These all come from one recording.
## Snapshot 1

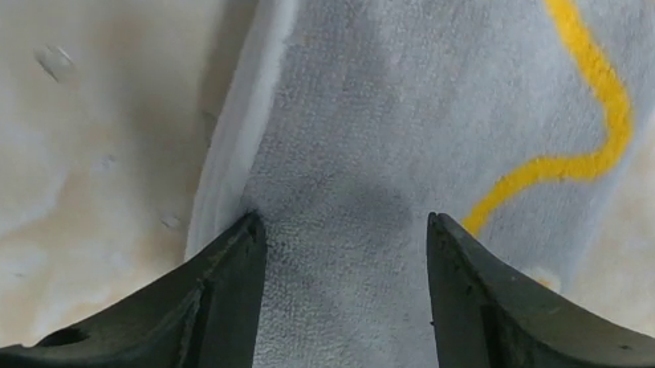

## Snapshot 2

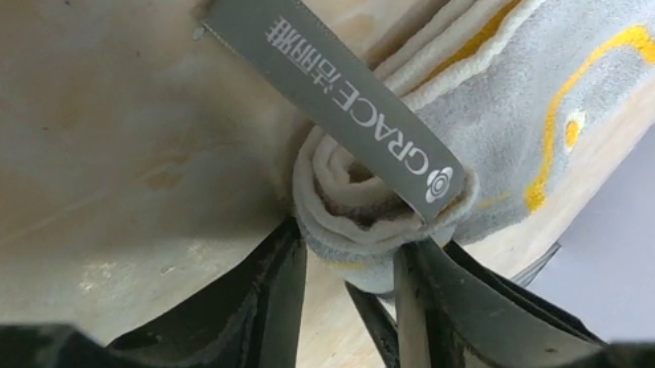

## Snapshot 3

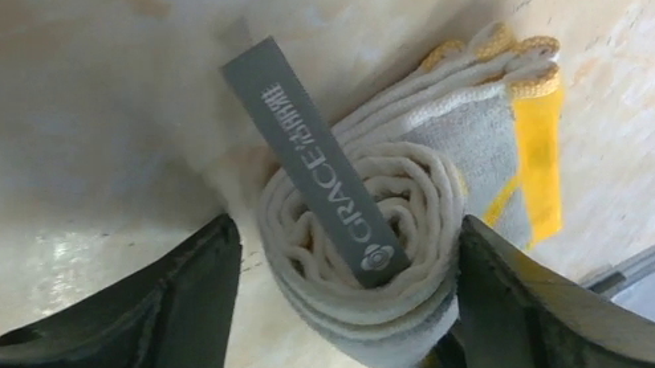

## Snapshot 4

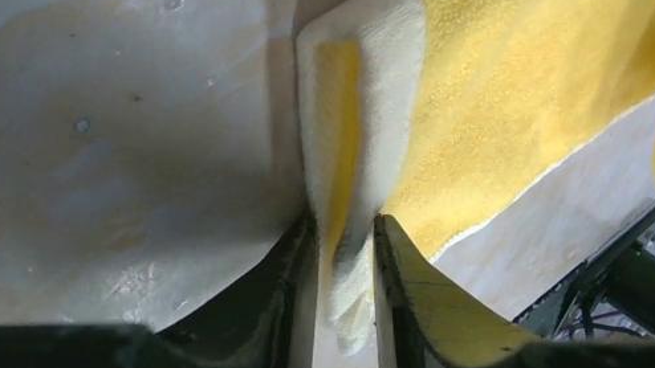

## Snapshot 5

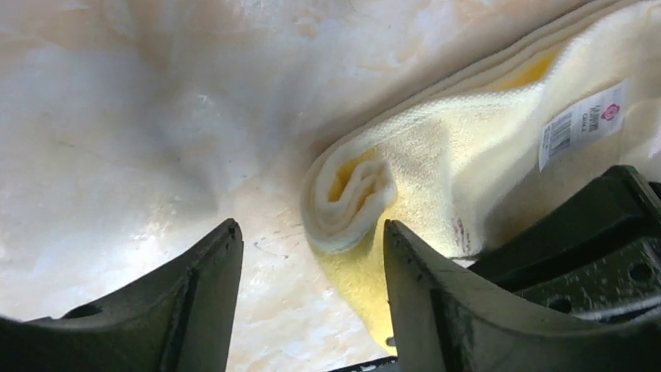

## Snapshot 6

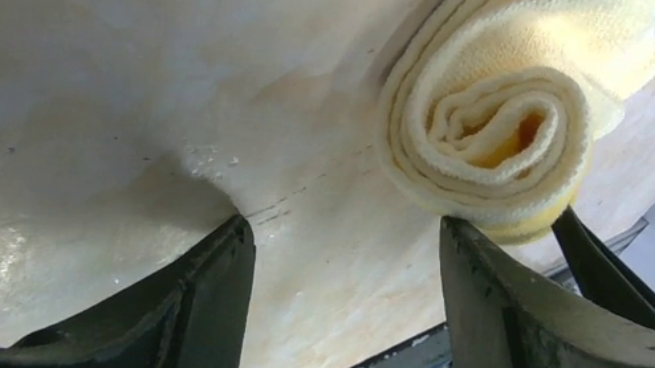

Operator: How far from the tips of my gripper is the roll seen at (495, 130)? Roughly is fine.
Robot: 2 in.
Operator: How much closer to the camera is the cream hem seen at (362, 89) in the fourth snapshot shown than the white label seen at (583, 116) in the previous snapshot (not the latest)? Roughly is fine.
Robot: 4 in.
